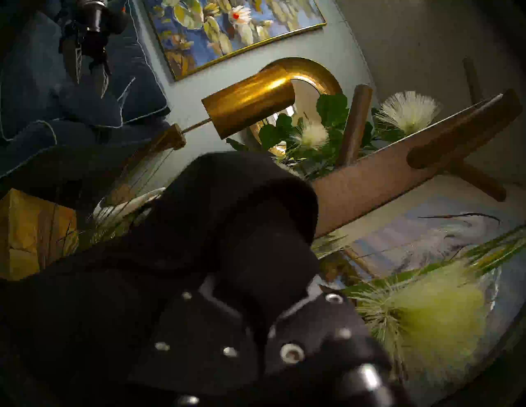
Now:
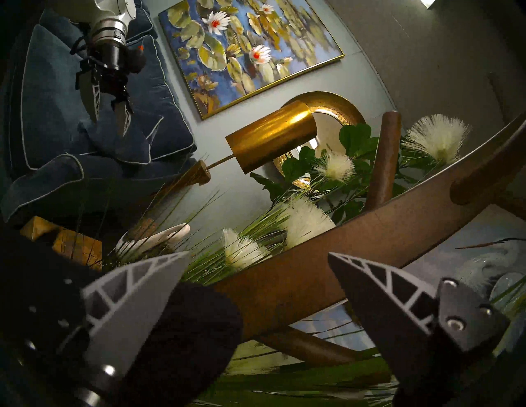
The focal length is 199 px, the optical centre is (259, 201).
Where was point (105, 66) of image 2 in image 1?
[88, 28]
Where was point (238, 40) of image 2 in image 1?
[218, 0]
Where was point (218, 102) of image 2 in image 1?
[193, 62]
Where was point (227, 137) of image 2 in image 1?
[203, 100]
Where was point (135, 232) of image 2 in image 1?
[113, 198]
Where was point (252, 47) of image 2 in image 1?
[232, 7]
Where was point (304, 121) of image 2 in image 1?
[282, 87]
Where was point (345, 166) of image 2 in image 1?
[321, 135]
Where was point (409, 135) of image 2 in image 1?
[382, 108]
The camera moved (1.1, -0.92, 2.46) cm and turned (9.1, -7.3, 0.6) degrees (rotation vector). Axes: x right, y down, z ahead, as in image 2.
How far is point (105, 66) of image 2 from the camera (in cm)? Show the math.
Same point in image 1: (88, 28)
Lens distortion: too large to triangulate
Depth by eye ≈ 27.6 cm
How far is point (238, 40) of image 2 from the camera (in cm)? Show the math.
Same point in image 1: (218, 0)
Lens distortion: too large to triangulate
Depth by eye ≈ 143.0 cm
